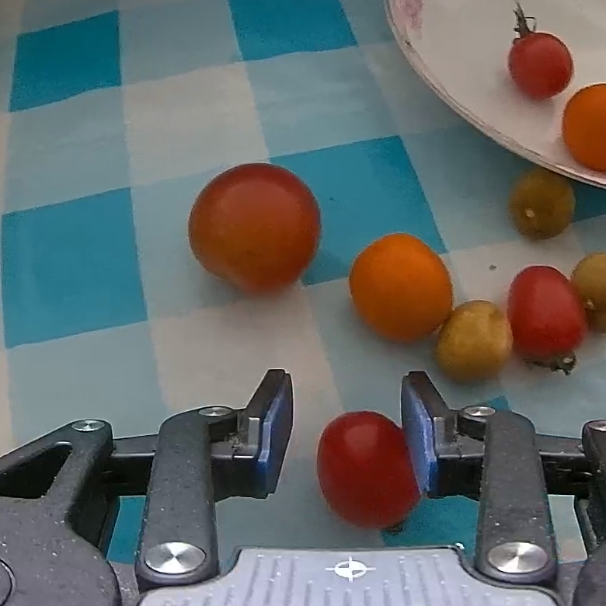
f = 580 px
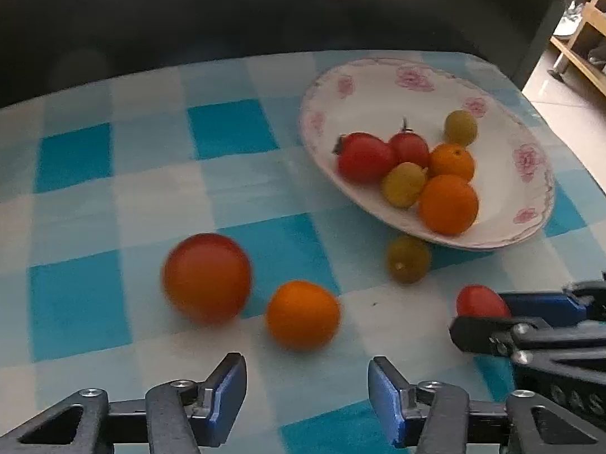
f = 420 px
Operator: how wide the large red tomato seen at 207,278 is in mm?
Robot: The large red tomato seen at 207,278 is roughly 42 mm across.
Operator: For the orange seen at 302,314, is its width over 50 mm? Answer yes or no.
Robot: no
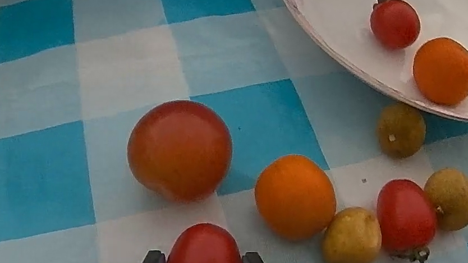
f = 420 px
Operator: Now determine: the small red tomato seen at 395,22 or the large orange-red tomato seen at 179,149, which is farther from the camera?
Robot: Of the small red tomato seen at 395,22 and the large orange-red tomato seen at 179,149, the one with the larger depth is the small red tomato.
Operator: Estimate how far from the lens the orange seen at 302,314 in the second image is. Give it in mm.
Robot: The camera is separated from the orange seen at 302,314 in the second image by 187 mm.
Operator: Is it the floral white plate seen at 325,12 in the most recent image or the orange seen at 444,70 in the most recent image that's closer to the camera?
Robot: Of the floral white plate seen at 325,12 in the most recent image and the orange seen at 444,70 in the most recent image, the one in front from the camera's view is the orange.
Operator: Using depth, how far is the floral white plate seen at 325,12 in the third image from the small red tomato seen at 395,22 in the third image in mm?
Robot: The distance from the floral white plate seen at 325,12 in the third image to the small red tomato seen at 395,22 in the third image is 44 mm.
